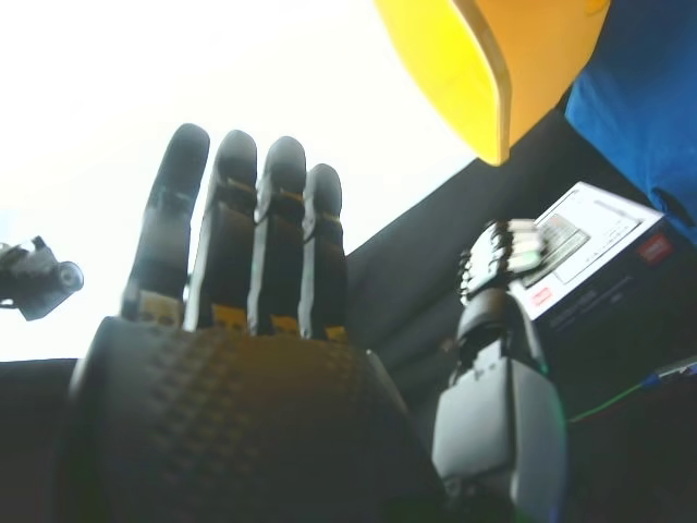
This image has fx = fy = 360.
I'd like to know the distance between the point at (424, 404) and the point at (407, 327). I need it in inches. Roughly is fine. 8 in
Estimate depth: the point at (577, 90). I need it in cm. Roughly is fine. 49 cm
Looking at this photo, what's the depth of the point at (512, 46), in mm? 291 mm
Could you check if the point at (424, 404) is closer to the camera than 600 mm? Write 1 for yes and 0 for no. 0
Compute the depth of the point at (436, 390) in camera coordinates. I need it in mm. 907 mm
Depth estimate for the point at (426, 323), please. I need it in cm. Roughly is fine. 86 cm
